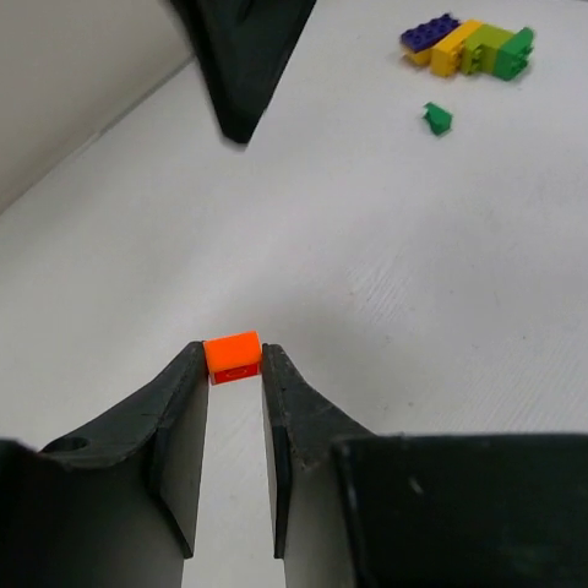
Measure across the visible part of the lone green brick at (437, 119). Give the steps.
Real span ~ 3.6 cm
Edge pixels: (424, 105), (448, 130)
Span in pixels = sqrt((448 - 424)**2 + (130 - 105)**2) = 35 px
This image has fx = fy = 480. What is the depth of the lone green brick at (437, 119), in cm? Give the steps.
Distance = focal length * real span / span in pixels = 480 * 3.6 / 35 = 49.4 cm
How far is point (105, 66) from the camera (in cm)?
58.8
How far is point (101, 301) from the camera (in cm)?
46.4
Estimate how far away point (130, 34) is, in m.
0.590
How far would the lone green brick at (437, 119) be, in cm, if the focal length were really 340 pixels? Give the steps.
Distance = focal length * real span / span in pixels = 340 * 3.6 / 35 = 35.0 cm
